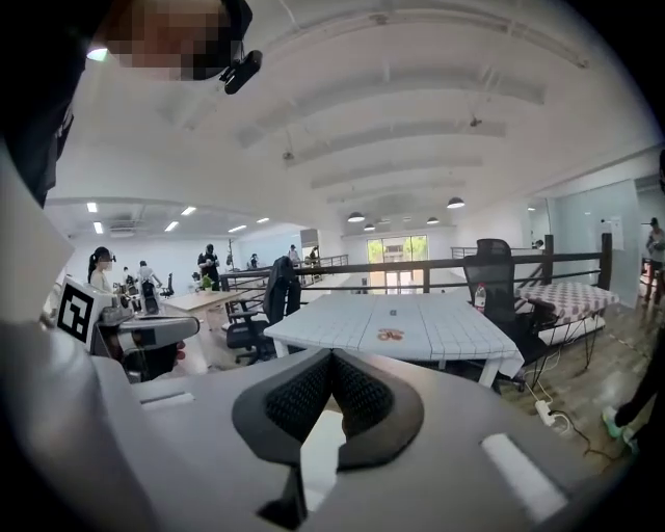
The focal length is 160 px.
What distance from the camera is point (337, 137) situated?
2707mm

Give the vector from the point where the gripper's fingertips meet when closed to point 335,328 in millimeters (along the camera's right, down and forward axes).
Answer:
(21, 260, 682)

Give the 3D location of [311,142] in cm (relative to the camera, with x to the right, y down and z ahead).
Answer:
(-44.6, -265.2, 277.4)

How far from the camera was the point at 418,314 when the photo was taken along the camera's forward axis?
2.719 ft

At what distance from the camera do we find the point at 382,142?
282.6 cm

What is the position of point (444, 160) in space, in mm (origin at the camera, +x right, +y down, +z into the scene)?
(2977, -2890, 3174)

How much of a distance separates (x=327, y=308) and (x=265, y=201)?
302.6 cm

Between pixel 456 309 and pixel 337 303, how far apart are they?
818mm

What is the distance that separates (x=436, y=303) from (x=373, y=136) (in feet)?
11.406

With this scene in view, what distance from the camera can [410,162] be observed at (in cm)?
347.1

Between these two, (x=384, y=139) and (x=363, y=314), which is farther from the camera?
(x=384, y=139)

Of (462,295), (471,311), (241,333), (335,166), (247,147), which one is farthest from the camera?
(335,166)

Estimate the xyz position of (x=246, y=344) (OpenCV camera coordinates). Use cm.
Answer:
(-76.5, 67.6, 122.7)

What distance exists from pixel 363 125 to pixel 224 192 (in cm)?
284.7

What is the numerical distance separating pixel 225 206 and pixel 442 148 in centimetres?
480.1

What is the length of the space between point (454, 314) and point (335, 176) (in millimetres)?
4612

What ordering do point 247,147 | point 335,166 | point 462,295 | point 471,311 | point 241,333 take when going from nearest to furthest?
point 471,311 < point 462,295 < point 241,333 < point 247,147 < point 335,166

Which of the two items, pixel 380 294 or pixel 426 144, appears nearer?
pixel 380 294

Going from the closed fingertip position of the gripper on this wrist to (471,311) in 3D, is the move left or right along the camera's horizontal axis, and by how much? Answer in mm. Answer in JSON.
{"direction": "right", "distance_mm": 805}

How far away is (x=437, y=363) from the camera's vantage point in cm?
118.3

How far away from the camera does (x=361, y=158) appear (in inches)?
134.63

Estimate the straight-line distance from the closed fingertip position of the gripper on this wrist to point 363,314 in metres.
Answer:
0.886

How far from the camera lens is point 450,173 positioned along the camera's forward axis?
3.467 metres

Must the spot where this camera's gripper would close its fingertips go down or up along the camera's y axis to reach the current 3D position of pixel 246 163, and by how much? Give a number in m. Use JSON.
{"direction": "up", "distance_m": 2.120}

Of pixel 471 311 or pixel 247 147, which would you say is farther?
pixel 247 147

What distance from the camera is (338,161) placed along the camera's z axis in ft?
11.574

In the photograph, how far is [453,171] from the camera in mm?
3396
